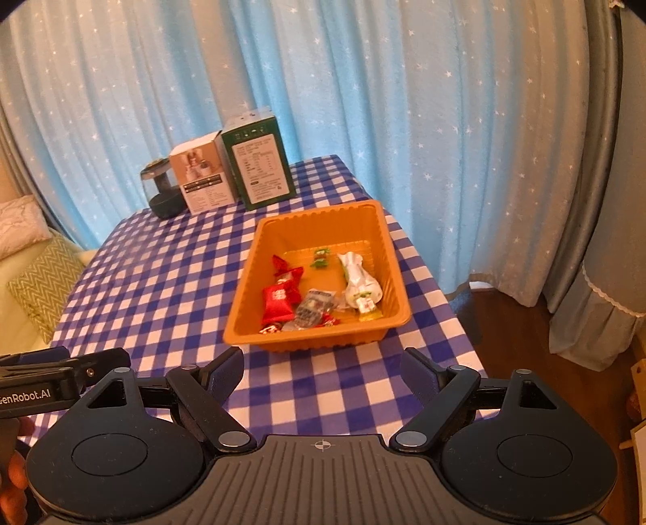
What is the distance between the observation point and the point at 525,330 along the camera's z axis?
1126 millimetres

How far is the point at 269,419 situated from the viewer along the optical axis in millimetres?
317

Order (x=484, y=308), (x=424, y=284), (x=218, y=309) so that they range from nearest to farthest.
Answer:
(x=424, y=284) → (x=218, y=309) → (x=484, y=308)

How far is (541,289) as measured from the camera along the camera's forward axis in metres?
1.099

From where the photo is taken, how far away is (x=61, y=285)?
1042mm

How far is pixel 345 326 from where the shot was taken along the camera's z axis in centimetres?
31.8

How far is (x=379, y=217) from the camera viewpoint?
1.520ft

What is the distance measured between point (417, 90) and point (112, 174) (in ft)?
3.987

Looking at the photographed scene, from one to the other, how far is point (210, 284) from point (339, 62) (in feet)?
2.443

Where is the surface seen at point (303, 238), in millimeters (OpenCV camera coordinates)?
(-32, -74, 533)

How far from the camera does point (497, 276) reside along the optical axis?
4.113ft

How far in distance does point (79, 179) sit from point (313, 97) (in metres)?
1.178

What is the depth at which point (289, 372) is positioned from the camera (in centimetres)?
36.3

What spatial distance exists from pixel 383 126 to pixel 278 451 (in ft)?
3.179

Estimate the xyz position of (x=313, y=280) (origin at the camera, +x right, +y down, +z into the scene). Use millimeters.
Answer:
(-12, 1, 479)

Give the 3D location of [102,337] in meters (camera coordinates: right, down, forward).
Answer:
(-0.427, 0.113, 0.470)

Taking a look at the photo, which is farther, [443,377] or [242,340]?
[242,340]

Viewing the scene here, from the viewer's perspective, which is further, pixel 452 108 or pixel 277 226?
pixel 452 108

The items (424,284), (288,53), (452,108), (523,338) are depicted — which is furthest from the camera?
(523,338)

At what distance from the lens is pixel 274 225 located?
1.722 feet

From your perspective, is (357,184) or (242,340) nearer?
(242,340)

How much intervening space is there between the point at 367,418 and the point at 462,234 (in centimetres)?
98.6

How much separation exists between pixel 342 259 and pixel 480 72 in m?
0.779
